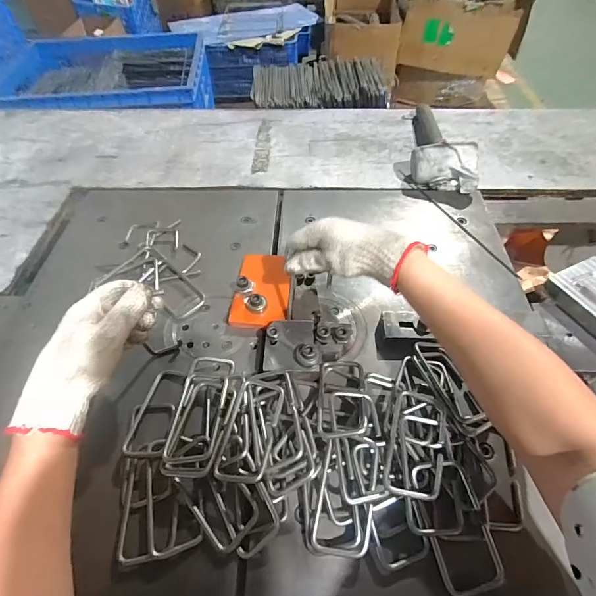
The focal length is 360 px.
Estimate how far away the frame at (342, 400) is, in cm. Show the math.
Endpoints: (341, 361), (341, 437)
Actual size ≈ 8.3 cm
Size in the image = 437 - 361 = 76 px
Distance from the camera = focal length × actual size / size in the image = 360 × 8.3 / 76 = 39.3 cm
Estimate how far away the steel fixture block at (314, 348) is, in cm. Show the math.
Endpoints: (264, 345), (352, 344)
Actual size ≈ 10.6 cm
Size in the image = √((352 - 264)² + (345 - 344)²) = 88 px
Distance from the camera = focal length × actual size / size in the image = 360 × 10.6 / 88 = 43.4 cm
